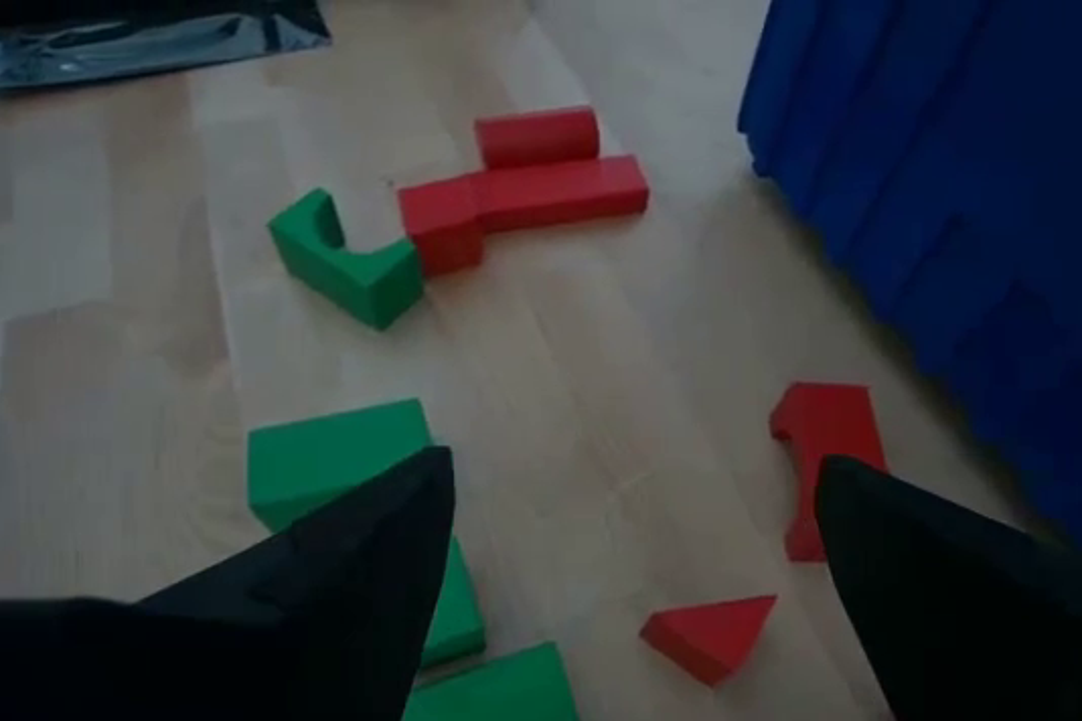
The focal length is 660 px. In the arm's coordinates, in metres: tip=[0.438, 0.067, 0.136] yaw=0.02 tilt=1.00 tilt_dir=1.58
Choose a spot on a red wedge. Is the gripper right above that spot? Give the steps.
Red wedge: pixel (716, 632)
Spot straight below the gripper: (594, 665)
Error right in the picture ≈ 0.036 m
Error up in the picture ≈ 0.003 m
Picture right, in the arm's axes = (cos(yaw), sin(yaw)) = (cos(0.02), sin(0.02)) = (1.000, 0.020)
Picture up, in the arm's axes = (-sin(yaw), cos(yaw)) = (-0.020, 1.000)
Move = error right · picture right + error up · picture up = 0.036 · (1.000, 0.020) + 0.003 · (-0.020, 1.000) = (0.036, 0.004) m
New position = tip + move = (0.438, 0.067) + (0.036, 0.004) = (0.474, 0.071) m
Length of the move = √(0.036² + 0.004²) = 0.036 m
Lined up (within 0.02 m)? 0.036 ≥ 0.02, so no
